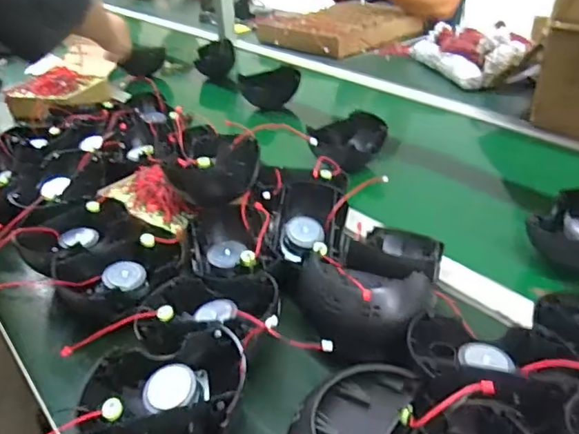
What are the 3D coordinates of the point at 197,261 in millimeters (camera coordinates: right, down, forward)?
(-102, 49, 593)

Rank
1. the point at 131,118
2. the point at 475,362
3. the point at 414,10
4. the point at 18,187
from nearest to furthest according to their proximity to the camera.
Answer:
the point at 475,362 → the point at 18,187 → the point at 131,118 → the point at 414,10

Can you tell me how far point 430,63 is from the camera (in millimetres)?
1210

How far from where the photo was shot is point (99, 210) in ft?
2.182

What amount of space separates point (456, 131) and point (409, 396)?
39.03 inches

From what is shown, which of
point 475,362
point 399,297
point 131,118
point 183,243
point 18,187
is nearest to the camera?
point 475,362

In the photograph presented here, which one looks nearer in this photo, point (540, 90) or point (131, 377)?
point (131, 377)

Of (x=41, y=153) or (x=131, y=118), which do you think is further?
(x=131, y=118)

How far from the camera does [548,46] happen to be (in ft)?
2.856

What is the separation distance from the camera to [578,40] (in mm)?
829

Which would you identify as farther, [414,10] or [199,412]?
[414,10]

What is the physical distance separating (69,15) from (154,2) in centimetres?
192.6

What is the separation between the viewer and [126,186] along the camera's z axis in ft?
2.381

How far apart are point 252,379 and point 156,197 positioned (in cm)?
27.4

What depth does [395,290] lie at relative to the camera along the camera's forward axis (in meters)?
0.503

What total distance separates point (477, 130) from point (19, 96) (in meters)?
0.964

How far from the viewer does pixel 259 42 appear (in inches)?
61.69

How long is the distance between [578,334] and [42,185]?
2.189 feet

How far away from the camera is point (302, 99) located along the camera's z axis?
62.88 inches

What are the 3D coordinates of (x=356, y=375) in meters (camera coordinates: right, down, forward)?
(0.049, 0.116, 0.402)

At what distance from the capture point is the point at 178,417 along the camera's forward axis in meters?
0.418

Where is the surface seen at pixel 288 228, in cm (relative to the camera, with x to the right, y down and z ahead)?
(-0.2, 1.3, 62.6)

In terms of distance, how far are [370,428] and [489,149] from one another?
782 mm
